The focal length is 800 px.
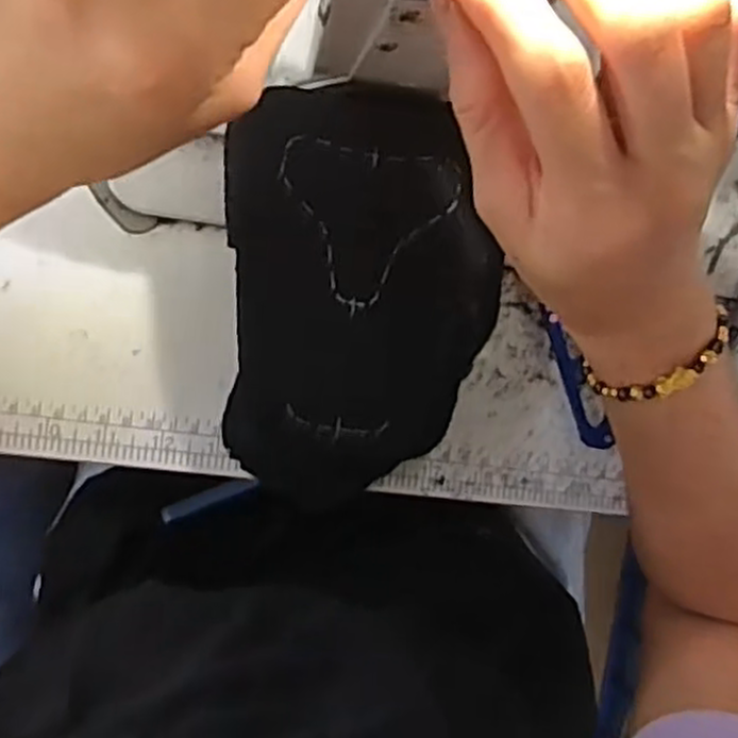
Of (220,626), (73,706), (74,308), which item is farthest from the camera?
(74,308)

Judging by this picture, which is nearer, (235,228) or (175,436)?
(235,228)

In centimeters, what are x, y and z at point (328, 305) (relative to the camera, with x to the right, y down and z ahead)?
(-1.6, -2.5, 32.1)

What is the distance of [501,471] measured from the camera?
0.398 metres

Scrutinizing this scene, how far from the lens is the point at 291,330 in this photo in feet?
1.058

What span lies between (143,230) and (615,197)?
0.243 m

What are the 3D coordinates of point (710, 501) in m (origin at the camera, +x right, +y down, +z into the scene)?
(0.135, 0.052, 0.313)

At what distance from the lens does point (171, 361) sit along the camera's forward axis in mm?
378

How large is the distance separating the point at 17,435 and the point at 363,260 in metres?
0.182

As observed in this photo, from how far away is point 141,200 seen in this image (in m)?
0.375

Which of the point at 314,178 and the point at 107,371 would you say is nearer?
the point at 314,178

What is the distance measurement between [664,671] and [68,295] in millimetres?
324

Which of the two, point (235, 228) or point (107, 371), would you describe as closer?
point (235, 228)

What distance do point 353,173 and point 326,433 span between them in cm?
10.3

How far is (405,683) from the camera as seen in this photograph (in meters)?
0.280

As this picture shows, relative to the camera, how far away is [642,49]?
0.585 feet

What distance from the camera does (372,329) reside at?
32.4cm

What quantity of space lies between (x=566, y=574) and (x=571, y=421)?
0.239 meters

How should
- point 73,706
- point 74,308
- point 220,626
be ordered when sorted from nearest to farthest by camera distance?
point 73,706 < point 220,626 < point 74,308

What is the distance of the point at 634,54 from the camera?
0.179 m

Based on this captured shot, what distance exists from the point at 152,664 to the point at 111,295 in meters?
0.177

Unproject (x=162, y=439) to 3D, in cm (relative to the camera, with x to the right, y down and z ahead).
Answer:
(-9.7, 3.4, 37.7)

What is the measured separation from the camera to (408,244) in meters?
0.323
